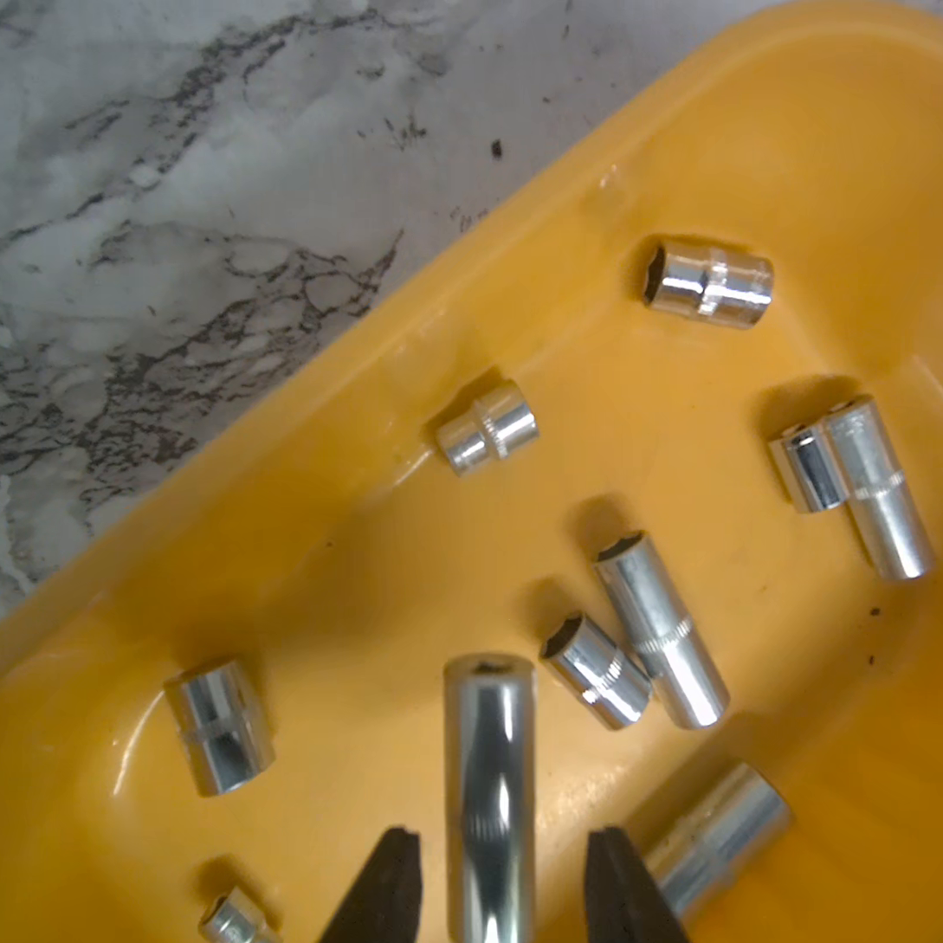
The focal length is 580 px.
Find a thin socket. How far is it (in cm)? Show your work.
Pixel: (662, 633)
Edges: (616, 542), (708, 725)
Apparent size = sqrt((708 - 616)**2 + (725 - 542)**2) = 205 px
True size ~ 5.1 cm
Depth = focal length * true size / apparent size = 580 * 5.1 / 205 = 14.4 cm
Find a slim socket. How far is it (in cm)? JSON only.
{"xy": [738, 817], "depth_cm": 14.9}
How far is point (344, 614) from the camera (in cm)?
13.9
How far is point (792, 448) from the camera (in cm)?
14.9
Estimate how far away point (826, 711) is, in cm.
16.5
